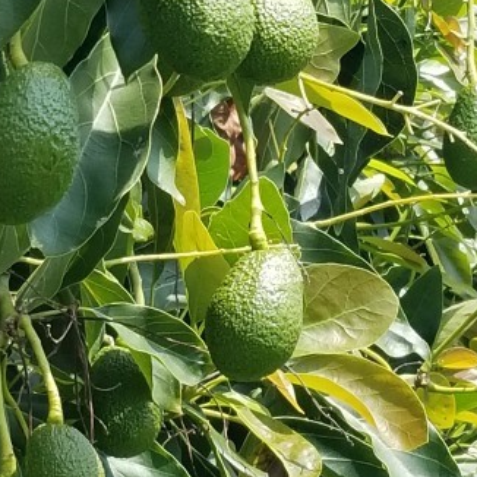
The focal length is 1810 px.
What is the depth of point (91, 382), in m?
1.115
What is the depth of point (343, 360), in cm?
117.4
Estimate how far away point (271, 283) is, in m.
1.031
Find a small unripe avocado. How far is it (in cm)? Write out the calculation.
Pixel: (25, 145)
Opposite edges: (3, 224), (47, 63)
Size in the image = √((47 − 3)² + (224 − 63)²) = 167 px
True size ≈ 8.1 cm
Depth = focal length × true size / size in the image = 1810 × 8.1 / 167 = 87.8 cm
